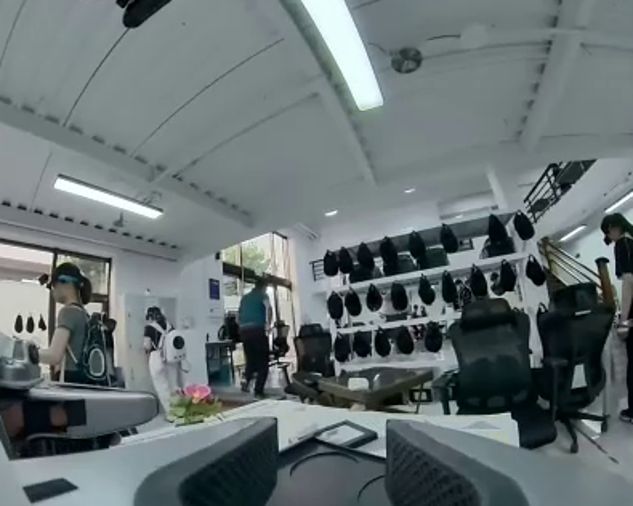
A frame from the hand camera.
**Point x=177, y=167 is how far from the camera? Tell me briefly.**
232 cm, roughly.

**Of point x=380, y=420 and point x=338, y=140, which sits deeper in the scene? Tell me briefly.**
Point x=338, y=140.

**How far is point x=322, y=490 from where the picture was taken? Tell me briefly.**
Depth: 17 cm.

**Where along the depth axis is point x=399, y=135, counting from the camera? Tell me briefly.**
It's about 239 cm away.

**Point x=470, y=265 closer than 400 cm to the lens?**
Yes.

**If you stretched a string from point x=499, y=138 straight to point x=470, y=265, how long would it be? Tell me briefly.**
I get 171 cm.

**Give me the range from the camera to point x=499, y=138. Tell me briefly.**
It's about 233 cm away.

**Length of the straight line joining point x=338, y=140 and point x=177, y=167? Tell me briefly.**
Around 164 cm.

